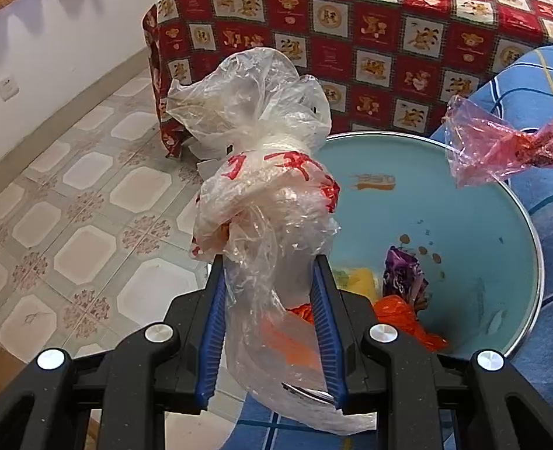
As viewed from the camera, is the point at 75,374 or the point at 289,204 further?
the point at 289,204

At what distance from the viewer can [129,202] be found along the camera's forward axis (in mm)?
1124

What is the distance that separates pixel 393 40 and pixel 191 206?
2.457 ft

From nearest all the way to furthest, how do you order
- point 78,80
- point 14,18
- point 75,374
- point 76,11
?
1. point 75,374
2. point 14,18
3. point 76,11
4. point 78,80

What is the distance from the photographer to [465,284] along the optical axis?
298 mm

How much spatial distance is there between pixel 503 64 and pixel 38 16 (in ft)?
5.439

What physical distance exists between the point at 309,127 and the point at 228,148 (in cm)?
3.4

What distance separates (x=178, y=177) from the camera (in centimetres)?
117.8

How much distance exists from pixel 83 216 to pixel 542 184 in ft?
4.014

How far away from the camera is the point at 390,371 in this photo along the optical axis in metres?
0.068

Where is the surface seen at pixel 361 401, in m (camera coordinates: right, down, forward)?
(0.018, 0.037, 0.067)

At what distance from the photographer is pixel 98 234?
1.040 m

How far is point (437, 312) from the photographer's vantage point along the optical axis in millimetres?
351

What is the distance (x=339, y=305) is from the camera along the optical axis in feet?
0.300

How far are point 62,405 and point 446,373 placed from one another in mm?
81

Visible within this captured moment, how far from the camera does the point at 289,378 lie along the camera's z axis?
0.126 metres

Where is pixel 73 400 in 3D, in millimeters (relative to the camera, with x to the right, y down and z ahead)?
(-42, 39, 61)

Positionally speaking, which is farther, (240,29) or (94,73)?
(94,73)

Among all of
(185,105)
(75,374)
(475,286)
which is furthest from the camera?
(475,286)

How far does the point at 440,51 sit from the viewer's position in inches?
23.92

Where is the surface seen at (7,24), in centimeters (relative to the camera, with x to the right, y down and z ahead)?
(-108.5, -75.9, 96.6)

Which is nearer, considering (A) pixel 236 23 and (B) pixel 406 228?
(B) pixel 406 228
